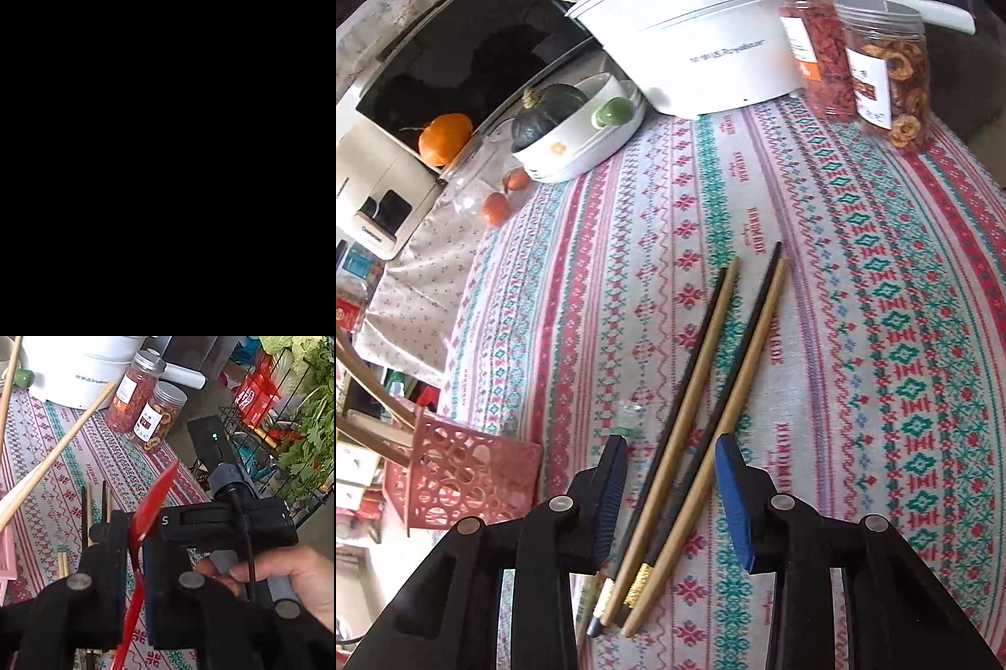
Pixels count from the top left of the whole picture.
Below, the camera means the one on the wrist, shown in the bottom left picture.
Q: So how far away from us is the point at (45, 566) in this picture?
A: The camera is 30 cm from the point at (45, 566).
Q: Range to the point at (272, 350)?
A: Close to 49 cm.
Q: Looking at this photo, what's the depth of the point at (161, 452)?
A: 58 cm from the camera.
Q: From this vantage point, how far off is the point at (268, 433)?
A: Its depth is about 60 cm.
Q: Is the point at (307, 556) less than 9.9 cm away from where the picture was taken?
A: No
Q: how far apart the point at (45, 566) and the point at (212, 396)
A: Best guess: 220 cm.
